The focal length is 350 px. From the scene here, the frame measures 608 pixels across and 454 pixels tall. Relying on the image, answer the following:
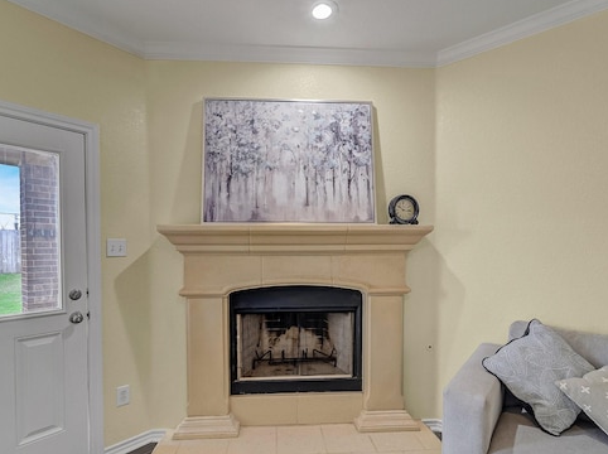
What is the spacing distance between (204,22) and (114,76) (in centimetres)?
65

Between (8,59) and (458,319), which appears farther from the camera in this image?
(458,319)

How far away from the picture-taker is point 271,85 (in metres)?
2.43

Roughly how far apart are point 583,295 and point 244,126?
7.33 feet

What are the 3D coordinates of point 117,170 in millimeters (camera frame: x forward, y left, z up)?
(2156, 1148, 338)

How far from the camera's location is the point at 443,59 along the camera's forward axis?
251cm

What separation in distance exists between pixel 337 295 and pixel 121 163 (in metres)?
1.63

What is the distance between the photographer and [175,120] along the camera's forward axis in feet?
7.71

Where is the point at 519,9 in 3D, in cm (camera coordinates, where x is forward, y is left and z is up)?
(211, -119, 120)

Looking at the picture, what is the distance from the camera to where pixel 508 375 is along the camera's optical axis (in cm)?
172

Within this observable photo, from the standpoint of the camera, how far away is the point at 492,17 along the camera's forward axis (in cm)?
217

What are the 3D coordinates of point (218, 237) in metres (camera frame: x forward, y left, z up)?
(2.19, 0.54, -0.07)

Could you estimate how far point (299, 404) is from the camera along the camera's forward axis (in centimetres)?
233

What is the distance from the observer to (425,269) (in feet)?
8.16

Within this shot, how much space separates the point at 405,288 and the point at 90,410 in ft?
6.86

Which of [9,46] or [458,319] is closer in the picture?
[9,46]

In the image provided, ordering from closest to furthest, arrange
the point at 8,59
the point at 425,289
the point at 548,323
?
the point at 8,59 < the point at 548,323 < the point at 425,289

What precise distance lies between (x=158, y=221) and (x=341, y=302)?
1.34 metres

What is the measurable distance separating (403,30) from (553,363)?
202cm

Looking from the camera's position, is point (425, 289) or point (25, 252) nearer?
point (25, 252)

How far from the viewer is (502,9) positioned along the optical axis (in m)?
2.10

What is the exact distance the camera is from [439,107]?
254cm

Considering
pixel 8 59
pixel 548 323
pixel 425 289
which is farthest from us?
pixel 425 289
